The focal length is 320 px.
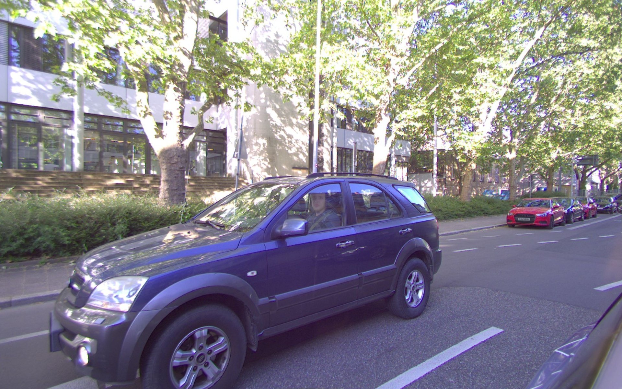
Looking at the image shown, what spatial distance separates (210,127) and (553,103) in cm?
2820

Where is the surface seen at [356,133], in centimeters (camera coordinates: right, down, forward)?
(487, -536, 3133)

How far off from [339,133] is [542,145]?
16.6 m

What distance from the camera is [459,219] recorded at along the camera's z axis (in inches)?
673

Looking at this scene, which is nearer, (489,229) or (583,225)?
(489,229)

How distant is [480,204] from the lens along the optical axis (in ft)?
63.3

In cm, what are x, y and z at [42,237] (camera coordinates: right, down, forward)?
(-504, 85, 614)

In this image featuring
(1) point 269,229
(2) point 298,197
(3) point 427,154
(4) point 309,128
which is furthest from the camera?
(3) point 427,154

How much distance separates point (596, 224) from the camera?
16.0m

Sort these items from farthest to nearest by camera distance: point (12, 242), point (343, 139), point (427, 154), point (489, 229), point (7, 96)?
point (427, 154) → point (343, 139) → point (7, 96) → point (489, 229) → point (12, 242)

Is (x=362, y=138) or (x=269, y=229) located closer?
(x=269, y=229)

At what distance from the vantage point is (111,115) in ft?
60.0

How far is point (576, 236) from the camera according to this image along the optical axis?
1164 cm

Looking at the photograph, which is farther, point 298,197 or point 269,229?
point 269,229

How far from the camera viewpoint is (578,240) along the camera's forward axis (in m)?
10.6

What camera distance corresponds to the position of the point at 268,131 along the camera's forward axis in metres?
19.2

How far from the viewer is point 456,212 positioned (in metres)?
17.5

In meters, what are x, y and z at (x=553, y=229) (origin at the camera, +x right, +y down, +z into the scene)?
(10.49, 1.59, 13.68)

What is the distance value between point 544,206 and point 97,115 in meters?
23.4

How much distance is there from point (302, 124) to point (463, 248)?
1381cm

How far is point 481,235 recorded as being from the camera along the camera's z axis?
12.1m

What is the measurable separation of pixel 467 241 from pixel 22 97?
814 inches

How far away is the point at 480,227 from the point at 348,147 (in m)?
19.6
